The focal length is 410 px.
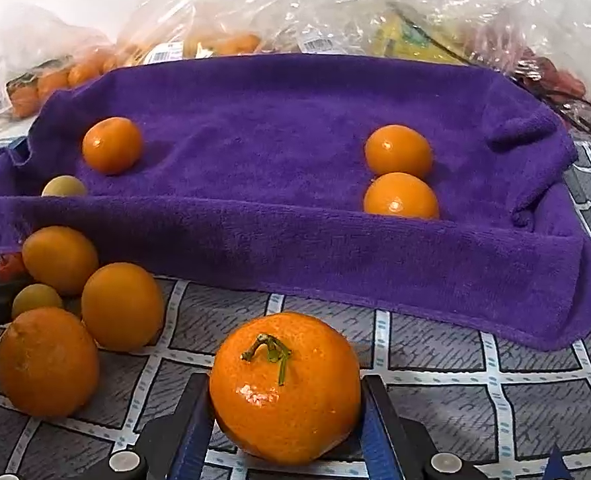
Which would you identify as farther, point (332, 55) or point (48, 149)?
point (332, 55)

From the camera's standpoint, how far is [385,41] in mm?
318

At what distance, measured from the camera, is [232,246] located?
159 mm

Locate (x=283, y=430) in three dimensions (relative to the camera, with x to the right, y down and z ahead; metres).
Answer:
(-0.003, 0.047, 0.092)

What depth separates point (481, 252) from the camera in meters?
0.137

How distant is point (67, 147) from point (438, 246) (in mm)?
269

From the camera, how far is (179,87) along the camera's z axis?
0.320 metres

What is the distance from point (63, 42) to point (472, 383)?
1.567ft

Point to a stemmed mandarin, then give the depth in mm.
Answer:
(284, 383), 95 mm

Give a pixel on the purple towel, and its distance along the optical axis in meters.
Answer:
[277, 228], 0.151 meters

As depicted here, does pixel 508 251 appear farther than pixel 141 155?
No

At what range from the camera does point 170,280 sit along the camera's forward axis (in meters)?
0.173

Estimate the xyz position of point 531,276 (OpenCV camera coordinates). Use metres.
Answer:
(0.088, 0.011, 0.133)

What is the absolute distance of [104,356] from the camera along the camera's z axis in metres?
0.146

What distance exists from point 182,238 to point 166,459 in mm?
103

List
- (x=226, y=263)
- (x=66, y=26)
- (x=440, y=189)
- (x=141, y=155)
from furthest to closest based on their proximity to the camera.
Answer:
(x=66, y=26)
(x=141, y=155)
(x=440, y=189)
(x=226, y=263)

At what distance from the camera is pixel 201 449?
0.296 ft

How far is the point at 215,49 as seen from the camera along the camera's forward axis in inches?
13.86

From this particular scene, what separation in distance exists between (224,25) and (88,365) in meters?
0.361
